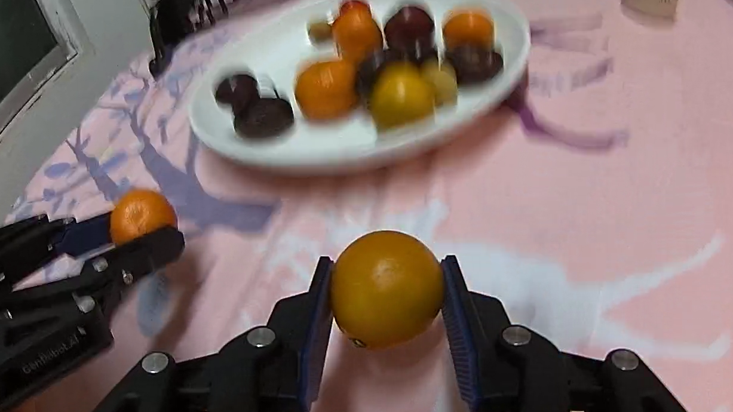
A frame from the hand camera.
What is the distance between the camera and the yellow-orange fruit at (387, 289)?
10.1 centimeters, roughly.
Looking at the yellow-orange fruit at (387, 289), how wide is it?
Just about 3.4 centimeters.
